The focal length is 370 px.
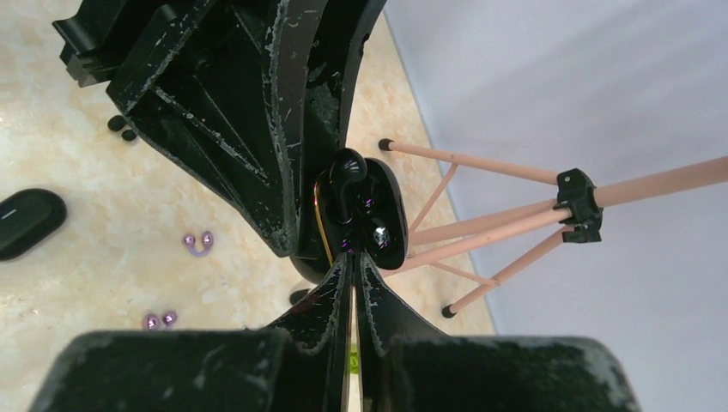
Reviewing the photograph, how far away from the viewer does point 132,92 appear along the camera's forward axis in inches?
4.59

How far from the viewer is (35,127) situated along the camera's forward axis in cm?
32.6

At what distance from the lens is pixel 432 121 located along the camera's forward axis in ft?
2.337

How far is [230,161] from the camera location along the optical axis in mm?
137

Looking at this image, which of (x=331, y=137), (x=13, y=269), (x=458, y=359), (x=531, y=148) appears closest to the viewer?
(x=458, y=359)

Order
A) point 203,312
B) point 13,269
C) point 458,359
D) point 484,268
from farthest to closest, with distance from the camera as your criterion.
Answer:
point 484,268 > point 203,312 > point 13,269 > point 458,359

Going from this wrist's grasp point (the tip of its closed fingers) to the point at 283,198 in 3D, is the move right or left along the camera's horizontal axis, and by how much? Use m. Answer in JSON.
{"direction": "left", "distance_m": 0.025}

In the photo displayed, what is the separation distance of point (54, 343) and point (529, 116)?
0.650 m

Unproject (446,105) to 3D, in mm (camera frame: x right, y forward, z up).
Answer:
(153, 686, 191)

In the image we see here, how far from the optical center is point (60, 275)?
314 mm

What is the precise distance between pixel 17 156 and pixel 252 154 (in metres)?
0.317

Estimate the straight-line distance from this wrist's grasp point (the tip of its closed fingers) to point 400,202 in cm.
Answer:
3.3

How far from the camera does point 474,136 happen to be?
665 mm

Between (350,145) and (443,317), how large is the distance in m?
0.317

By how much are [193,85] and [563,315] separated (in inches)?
26.95

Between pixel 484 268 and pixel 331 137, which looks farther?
pixel 484 268

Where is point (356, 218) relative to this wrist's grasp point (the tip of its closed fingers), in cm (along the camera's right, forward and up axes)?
(0.1, 0.6, 1.6)

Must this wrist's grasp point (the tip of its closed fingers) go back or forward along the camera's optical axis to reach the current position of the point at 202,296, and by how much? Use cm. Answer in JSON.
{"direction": "forward", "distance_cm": 23.4}

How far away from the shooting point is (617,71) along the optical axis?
0.503m

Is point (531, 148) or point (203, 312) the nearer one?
point (203, 312)

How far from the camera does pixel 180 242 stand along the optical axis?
38.1cm

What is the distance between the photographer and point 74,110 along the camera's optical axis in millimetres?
347

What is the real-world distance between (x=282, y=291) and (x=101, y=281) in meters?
0.180

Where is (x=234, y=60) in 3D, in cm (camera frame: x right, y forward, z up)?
(-4.0, 11.3, 4.5)

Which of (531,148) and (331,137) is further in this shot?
(531,148)

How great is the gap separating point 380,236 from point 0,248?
309 mm

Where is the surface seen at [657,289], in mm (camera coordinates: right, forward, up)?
(424, 531, -117)
